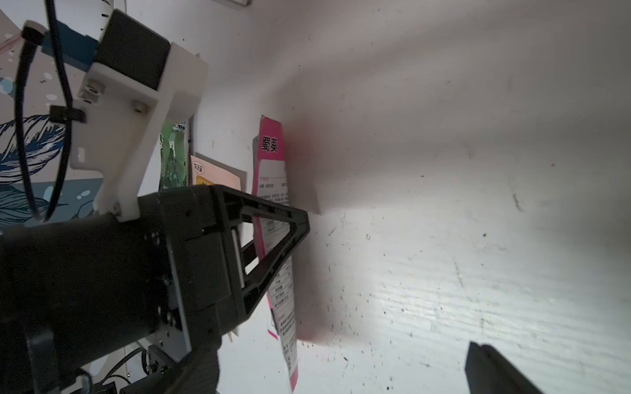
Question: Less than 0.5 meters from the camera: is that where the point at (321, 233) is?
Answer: Yes.

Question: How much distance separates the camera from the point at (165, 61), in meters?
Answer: 0.162 meters.

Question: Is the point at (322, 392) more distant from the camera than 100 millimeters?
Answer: Yes.

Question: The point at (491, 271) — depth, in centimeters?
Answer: 14.4 centimeters.

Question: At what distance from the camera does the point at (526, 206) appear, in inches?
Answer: 5.1 inches.

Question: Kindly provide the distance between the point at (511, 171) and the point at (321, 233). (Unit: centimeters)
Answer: 13.4 centimeters.

